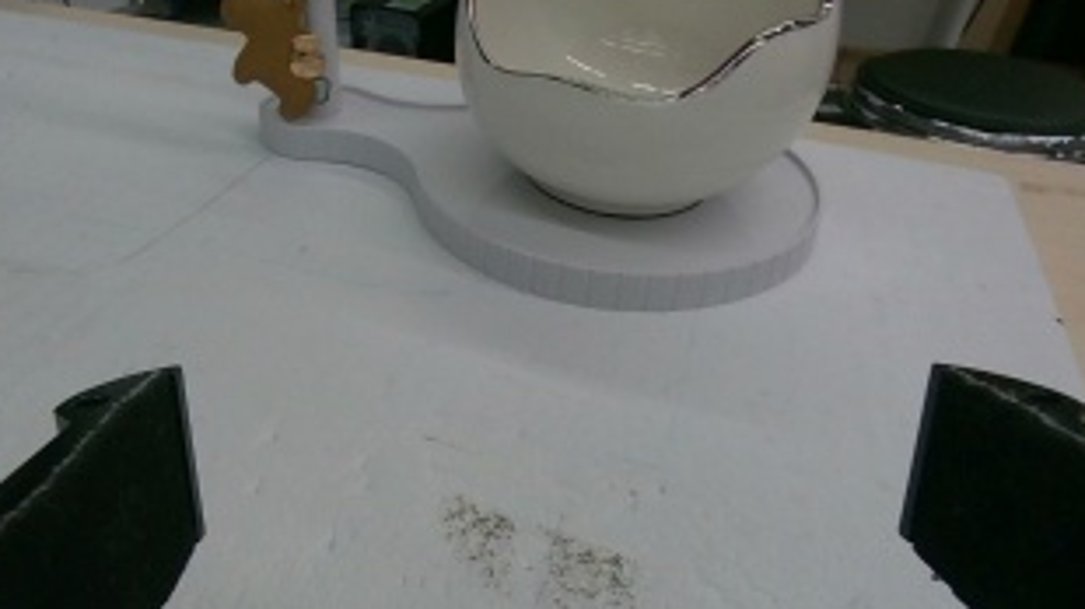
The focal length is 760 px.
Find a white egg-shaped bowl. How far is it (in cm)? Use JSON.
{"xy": [645, 57], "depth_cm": 32.0}
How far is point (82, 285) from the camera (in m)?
0.269
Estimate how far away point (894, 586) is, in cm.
18.4
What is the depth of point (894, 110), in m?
0.955
